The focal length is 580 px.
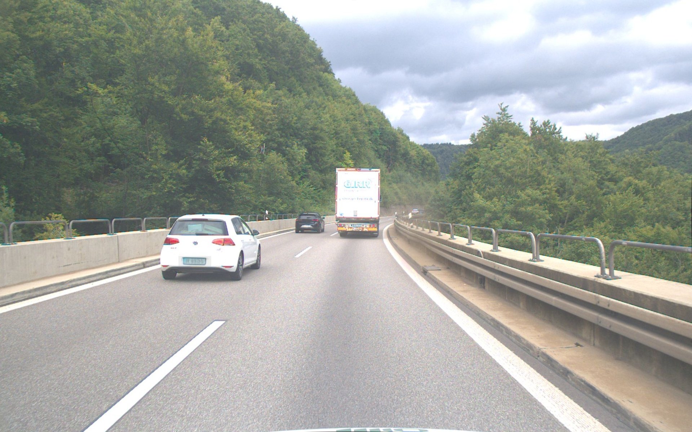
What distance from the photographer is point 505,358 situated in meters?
6.17

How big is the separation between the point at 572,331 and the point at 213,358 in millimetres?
4230

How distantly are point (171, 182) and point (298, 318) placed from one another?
25.8m

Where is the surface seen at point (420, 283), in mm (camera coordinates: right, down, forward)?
(1525, 1482, 12823)

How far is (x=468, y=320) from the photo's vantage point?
8482 millimetres

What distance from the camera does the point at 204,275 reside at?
1143cm

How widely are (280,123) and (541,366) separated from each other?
58.3m

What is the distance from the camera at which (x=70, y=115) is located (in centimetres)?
3678

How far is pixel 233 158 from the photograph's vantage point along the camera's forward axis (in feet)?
120

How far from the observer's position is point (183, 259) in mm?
11323

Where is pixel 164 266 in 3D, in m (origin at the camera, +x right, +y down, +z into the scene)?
(-3.65, 1.01, 11.36)

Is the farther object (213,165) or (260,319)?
(213,165)

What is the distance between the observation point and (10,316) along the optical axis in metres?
8.44

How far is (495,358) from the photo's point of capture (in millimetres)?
6267

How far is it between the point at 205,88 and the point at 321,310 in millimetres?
34095

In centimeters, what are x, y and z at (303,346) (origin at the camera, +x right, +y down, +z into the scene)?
(-55, 146, 665)

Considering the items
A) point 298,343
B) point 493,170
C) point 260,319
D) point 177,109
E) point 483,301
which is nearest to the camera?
point 298,343

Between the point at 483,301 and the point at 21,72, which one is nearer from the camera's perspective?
the point at 483,301

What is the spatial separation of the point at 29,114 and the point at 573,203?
170 feet

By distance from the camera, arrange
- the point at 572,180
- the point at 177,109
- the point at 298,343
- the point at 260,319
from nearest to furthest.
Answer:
the point at 298,343
the point at 260,319
the point at 177,109
the point at 572,180

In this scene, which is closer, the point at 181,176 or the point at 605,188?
the point at 181,176

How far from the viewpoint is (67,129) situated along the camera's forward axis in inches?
1398

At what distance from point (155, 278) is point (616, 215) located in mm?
58560
